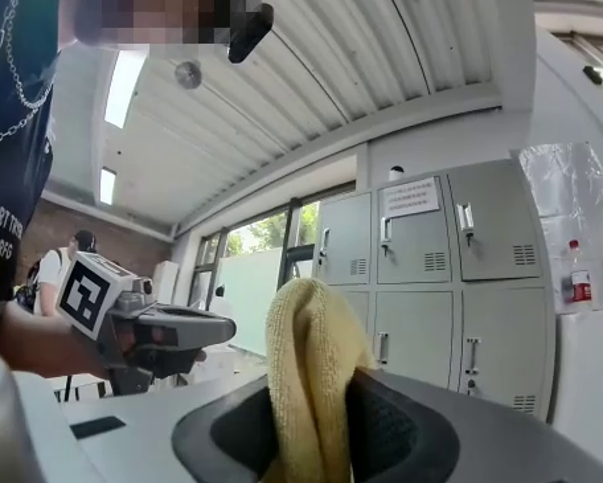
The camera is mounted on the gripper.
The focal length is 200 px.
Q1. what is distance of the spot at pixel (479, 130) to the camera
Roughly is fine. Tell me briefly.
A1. Roughly 1.0 meters.

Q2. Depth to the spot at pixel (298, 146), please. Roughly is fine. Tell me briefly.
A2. The camera is 2.1 meters from the spot at pixel (298, 146).

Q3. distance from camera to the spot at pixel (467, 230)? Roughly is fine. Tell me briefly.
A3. Estimated at 0.5 meters.

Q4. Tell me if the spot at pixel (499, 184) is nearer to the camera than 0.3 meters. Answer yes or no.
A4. no

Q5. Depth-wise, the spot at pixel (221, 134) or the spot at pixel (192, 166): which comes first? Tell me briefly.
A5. The spot at pixel (221, 134) is closer.

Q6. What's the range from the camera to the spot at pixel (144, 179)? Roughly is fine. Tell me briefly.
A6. Around 2.8 meters.

